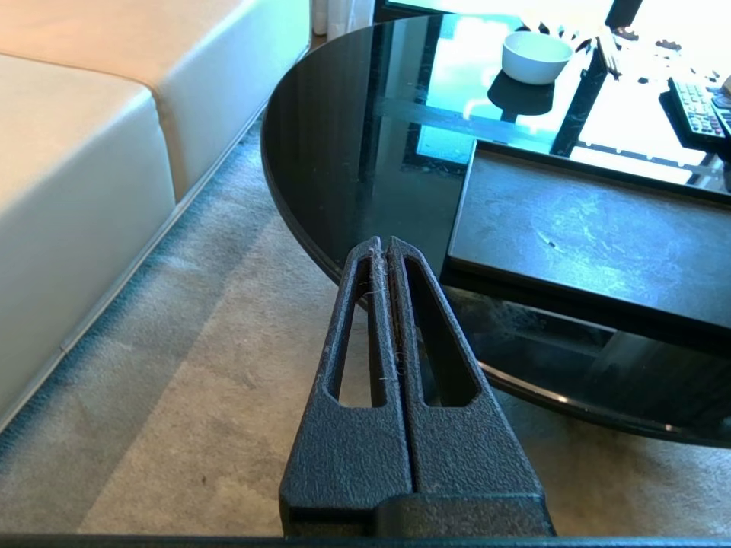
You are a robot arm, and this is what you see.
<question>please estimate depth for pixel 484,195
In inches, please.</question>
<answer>Looks like 24.2 inches.</answer>
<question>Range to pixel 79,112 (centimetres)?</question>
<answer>Depth: 72.5 centimetres.</answer>
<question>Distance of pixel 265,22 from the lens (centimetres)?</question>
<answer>Close to 121.6 centimetres.</answer>
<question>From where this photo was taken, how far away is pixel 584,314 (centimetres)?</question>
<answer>50.5 centimetres.</answer>
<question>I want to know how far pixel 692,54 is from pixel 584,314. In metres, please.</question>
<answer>It's about 0.811 metres.</answer>
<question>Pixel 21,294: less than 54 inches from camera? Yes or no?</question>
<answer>yes</answer>
